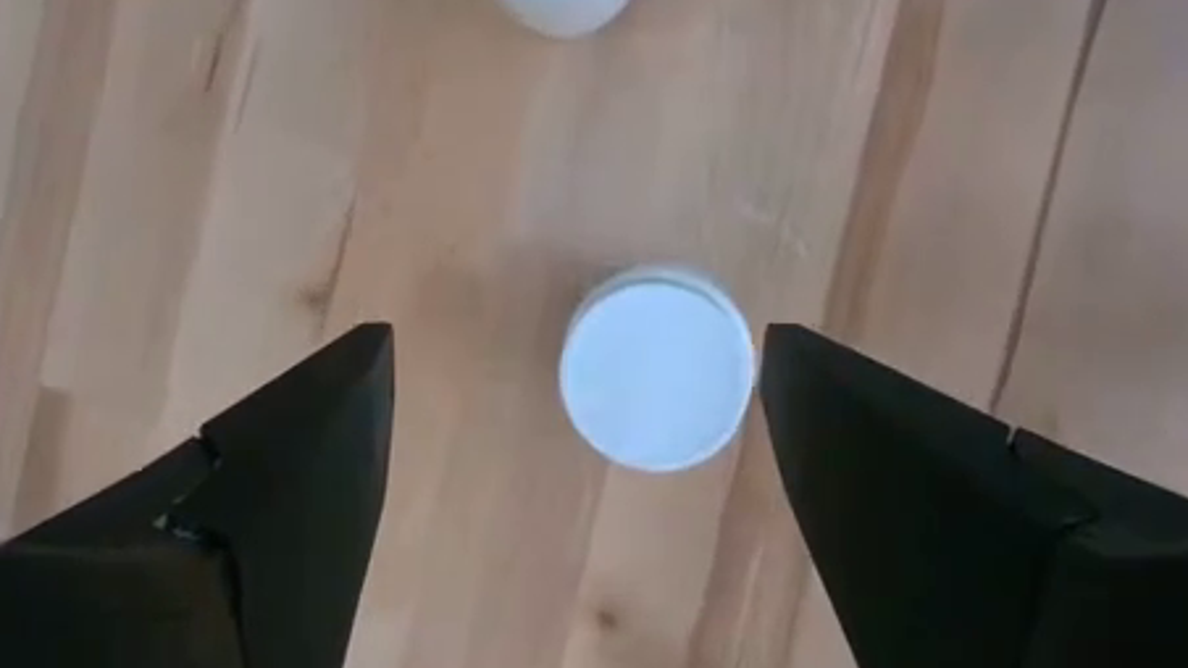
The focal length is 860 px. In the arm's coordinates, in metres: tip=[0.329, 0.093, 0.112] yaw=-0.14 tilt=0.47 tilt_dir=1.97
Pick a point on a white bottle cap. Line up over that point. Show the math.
White bottle cap: pixel (658, 356)
Where the gripper would land: (642, 335)
Offset right in the image ≈ 0.004 m
Offset up in the image ≈ -0.004 m
Image right, in the arm's axes = (cos(yaw), sin(yaw)) = (cos(-0.14), sin(-0.14)) = (0.990, -0.140)
Image up, in the arm's axes = (-sin(yaw), cos(yaw)) = (0.140, 0.990)
Move = offset right × image right + offset up × image up = 0.004 × (0.990, -0.140) + (-0.004) × (0.140, 0.990) = (0.003, -0.005) m
New position = tip + move = (0.329, 0.093) + (0.003, -0.005) = (0.332, 0.088) m
Length of the move = √(0.003² + (-0.005)²) = 0.006 m
Already lined up (within 0.02 m)? 0.006 < 0.02, so yes
